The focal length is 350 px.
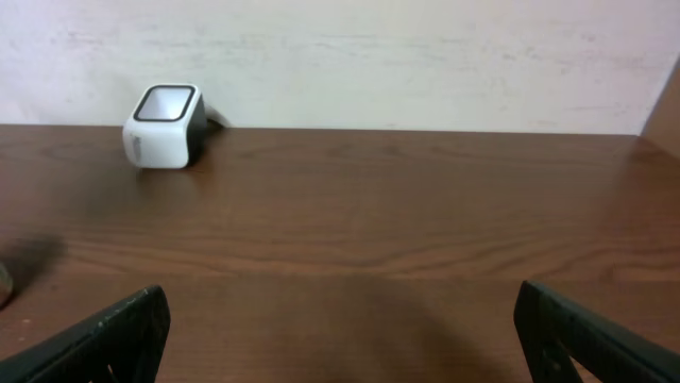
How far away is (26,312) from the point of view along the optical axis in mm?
286

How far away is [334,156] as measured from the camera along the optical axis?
0.516m

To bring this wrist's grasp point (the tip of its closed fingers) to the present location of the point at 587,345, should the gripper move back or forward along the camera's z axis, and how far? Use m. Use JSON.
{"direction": "back", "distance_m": 0.025}

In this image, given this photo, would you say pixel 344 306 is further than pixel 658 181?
No

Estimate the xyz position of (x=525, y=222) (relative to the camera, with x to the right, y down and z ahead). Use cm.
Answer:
(21.3, 3.7, 38.8)

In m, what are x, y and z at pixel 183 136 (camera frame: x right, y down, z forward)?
(-0.205, -0.071, 0.459)

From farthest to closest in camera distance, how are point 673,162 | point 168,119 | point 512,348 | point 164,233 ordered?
point 673,162
point 168,119
point 164,233
point 512,348

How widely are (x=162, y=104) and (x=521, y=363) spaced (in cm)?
51.5

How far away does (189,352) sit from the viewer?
0.256 meters

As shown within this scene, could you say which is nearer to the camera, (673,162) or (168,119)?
(168,119)

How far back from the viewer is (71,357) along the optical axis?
0.207ft

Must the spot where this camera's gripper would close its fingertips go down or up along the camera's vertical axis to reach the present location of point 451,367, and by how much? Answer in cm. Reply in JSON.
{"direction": "down", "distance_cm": 9.3}

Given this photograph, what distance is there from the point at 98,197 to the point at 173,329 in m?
0.250

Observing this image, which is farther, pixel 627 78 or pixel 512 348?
pixel 627 78

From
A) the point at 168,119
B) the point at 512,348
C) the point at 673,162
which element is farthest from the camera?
the point at 673,162

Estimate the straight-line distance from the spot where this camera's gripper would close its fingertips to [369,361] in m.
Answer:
0.182

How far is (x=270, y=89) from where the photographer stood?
0.572 metres

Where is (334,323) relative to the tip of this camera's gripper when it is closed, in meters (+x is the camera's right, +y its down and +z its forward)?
(-0.002, 0.073, 0.183)

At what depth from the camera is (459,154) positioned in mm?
524

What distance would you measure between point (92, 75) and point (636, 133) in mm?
933

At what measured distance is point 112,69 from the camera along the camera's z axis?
1.848 feet

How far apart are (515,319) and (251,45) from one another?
54.5cm

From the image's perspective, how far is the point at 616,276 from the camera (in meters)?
0.321

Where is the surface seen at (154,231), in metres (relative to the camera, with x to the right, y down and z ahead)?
(-0.198, 0.045, 0.373)

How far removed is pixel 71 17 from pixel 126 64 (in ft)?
0.307

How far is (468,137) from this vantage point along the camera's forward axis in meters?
0.576

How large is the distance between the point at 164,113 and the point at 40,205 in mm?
184
